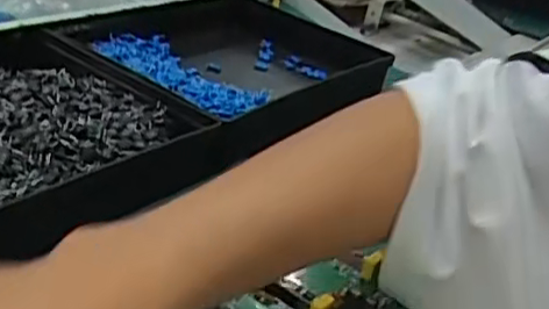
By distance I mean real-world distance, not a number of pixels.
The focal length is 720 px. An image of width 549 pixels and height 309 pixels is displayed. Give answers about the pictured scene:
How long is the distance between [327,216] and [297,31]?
1.119 ft

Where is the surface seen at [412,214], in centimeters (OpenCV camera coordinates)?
(5.8, 2.5, 30.2)

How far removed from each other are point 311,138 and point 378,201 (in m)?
0.04

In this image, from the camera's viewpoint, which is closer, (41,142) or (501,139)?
(501,139)

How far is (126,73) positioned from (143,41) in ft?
0.37

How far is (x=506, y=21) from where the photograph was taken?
95.1 cm

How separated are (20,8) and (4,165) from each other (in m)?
0.34

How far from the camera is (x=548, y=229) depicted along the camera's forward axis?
0.923 feet

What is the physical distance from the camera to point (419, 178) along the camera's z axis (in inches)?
11.87

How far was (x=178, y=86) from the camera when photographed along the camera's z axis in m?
0.47

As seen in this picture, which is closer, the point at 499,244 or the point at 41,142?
the point at 499,244

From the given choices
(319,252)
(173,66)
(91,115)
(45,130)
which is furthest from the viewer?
(173,66)

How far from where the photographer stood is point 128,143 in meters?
0.39

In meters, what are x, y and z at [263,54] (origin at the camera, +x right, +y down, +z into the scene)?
(-0.009, -0.086, 0.614)

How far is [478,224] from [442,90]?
0.07 meters

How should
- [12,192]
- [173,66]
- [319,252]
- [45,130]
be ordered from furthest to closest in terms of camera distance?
[173,66] → [45,130] → [12,192] → [319,252]

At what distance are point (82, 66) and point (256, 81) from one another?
0.18m

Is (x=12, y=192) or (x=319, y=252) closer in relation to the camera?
(x=319, y=252)

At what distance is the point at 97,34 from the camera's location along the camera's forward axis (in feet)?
1.72

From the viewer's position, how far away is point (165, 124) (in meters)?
0.41

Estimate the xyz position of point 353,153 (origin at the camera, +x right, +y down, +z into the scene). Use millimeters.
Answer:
(34, 0, 309)

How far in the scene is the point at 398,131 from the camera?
33.0cm

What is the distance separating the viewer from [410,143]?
1.091 ft
